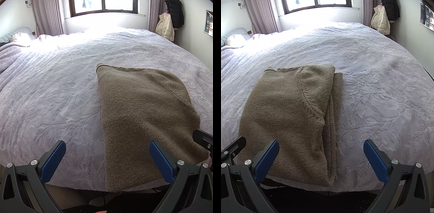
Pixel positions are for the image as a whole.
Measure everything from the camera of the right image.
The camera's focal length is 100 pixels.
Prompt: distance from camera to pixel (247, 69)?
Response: 42.2 cm

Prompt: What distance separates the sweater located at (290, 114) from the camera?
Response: 15.5 cm

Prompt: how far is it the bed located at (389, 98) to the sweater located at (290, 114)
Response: 20.1 cm

